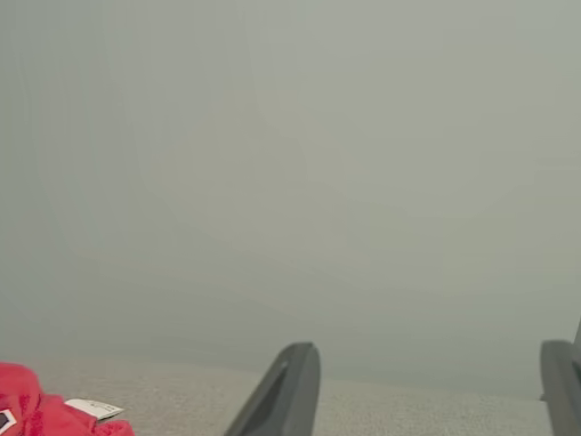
The z-distance from the camera to point <22, 178> is 75.7 centimetres.
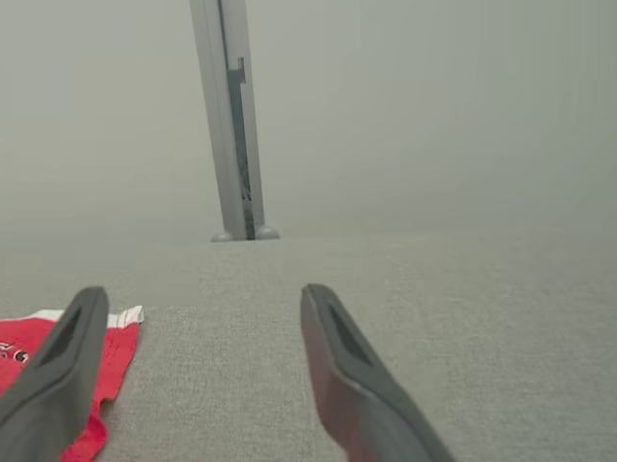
The z-distance from the camera to point <363, 406> is 7.9 centimetres.
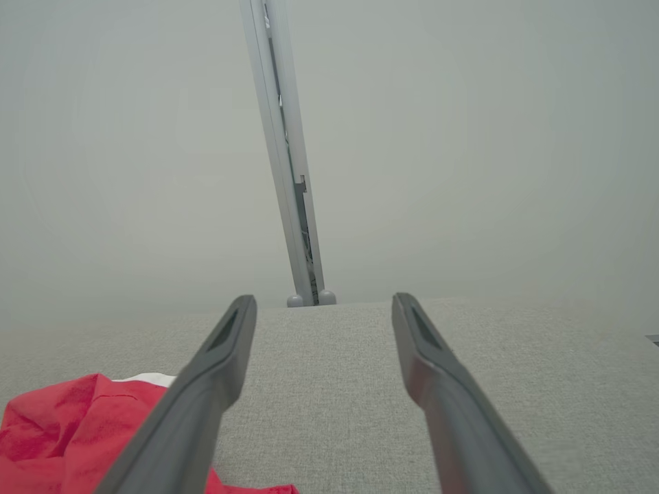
The z-distance from the camera to point <14, 466> is 18.5 centimetres.
